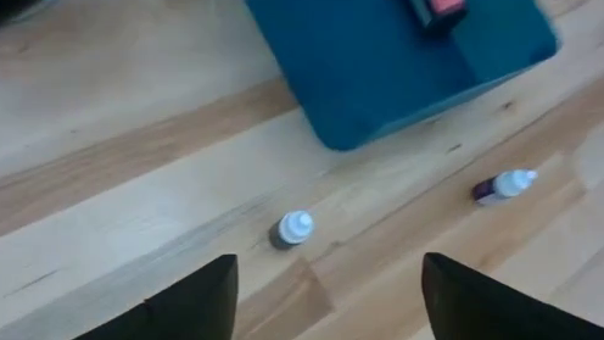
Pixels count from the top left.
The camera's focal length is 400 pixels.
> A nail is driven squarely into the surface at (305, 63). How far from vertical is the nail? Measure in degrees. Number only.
85
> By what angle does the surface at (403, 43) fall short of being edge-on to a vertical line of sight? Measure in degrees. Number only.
89
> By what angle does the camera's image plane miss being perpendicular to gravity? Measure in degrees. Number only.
27
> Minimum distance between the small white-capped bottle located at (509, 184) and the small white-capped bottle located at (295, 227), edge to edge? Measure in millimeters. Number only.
153
